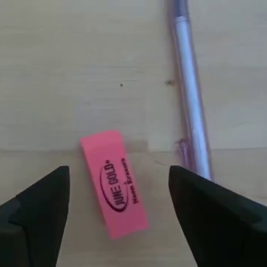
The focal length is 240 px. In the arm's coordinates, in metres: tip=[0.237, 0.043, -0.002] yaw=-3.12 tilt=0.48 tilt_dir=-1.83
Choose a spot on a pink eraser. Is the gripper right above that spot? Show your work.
Pink eraser: pixel (119, 196)
Going straight down, the gripper lands at: (118, 176)
Error right in the picture ≈ 0.000 m
Error up in the picture ≈ -0.009 m
Picture right, in the arm's axes = (cos(yaw), sin(yaw)) = (cos(-3.12), sin(-3.12)) = (-1.000, -0.022)
Picture up, in the arm's axes = (-sin(yaw), cos(yaw)) = (0.022, -1.000)
Move = error right × picture right + error up × picture up = 0.000 × (-1.000, -0.022) + (-0.009) × (0.022, -1.000) = (0.000, 0.009) m
Target = tip + move = (0.237, 0.043) + (0.000, 0.009) = (0.237, 0.052) m
Length of the move = √(0.000² + 0.009²) = 0.009 m
Lined up (within 0.02 m)? 0.009 < 0.02, so yes
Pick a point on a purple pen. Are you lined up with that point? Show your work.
Purple pen: pixel (190, 97)
Going straight down, the gripper lands at: (118, 176)
Error right in the picture ≈ 0.039 m
Error up in the picture ≈ 0.041 m
Picture right, in the arm's axes = (cos(yaw), sin(yaw)) = (cos(-3.12), sin(-3.12)) = (-1.000, -0.022)
Picture up, in the arm's axes = (-sin(yaw), cos(yaw)) = (0.022, -1.000)
Move = error right × picture right + error up × picture up = 0.039 × (-1.000, -0.022) + 0.041 × (0.022, -1.000) = (-0.038, -0.042) m
Target = tip + move = (0.237, 0.043) + (-0.038, -0.042) = (0.199, 0.001) m
Length of the move = √((-0.038)² + (-0.042)²) = 0.057 m
Lined up (within 0.02 m)? 0.057 ≥ 0.02, so no
